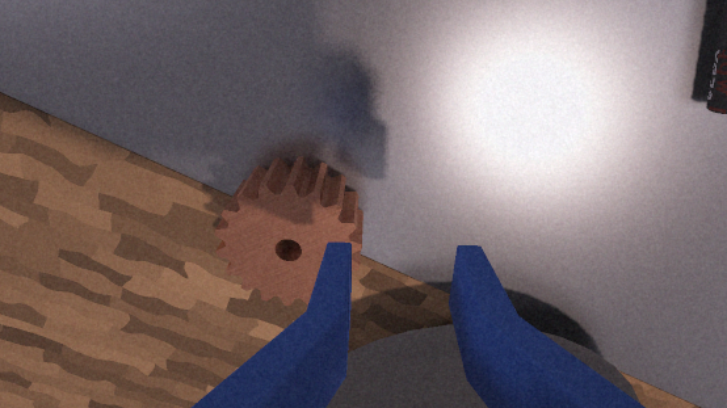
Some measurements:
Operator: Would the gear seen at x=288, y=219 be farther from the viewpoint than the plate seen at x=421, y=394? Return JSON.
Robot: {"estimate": false}
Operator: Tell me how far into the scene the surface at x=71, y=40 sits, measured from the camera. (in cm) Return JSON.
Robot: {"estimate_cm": 13.8}
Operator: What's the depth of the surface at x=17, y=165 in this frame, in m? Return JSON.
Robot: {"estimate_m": 0.159}
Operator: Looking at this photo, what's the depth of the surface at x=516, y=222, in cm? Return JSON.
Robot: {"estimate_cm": 16.7}
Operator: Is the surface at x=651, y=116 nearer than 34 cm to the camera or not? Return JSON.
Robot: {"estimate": true}
